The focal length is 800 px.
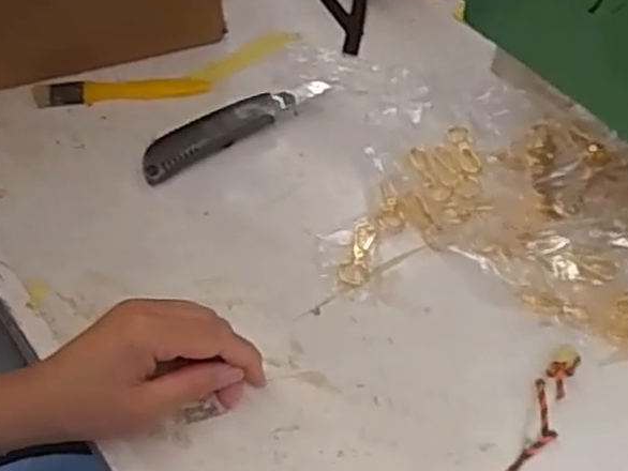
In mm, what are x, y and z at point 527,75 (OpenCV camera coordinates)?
(196, -147, 742)

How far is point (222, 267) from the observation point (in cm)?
61.7

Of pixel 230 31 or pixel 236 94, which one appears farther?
pixel 230 31

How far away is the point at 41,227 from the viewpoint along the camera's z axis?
63.3cm

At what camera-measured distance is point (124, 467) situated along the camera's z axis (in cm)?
51.6

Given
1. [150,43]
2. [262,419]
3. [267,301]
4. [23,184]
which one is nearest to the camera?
[262,419]

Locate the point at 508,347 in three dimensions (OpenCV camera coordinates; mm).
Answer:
(140, 80, 576)

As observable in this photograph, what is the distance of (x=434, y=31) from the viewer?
0.793 metres

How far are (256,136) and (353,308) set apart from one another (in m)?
0.187

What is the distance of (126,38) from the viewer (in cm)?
73.9

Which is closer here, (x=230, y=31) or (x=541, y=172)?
(x=541, y=172)

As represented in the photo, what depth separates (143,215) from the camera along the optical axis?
0.647 metres

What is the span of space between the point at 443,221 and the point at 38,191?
0.332m

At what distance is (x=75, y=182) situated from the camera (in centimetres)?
66.7

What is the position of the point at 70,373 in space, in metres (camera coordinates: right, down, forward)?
(-0.149, 0.084, 0.488)

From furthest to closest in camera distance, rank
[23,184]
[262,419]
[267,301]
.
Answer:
[23,184] → [267,301] → [262,419]

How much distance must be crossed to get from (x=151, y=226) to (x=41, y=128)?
0.146 metres

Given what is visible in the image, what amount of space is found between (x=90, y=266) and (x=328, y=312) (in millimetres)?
183

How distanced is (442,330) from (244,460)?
171 mm

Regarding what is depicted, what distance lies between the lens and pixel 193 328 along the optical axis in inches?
19.83

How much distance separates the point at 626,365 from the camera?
1.875 ft

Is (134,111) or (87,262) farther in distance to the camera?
(134,111)
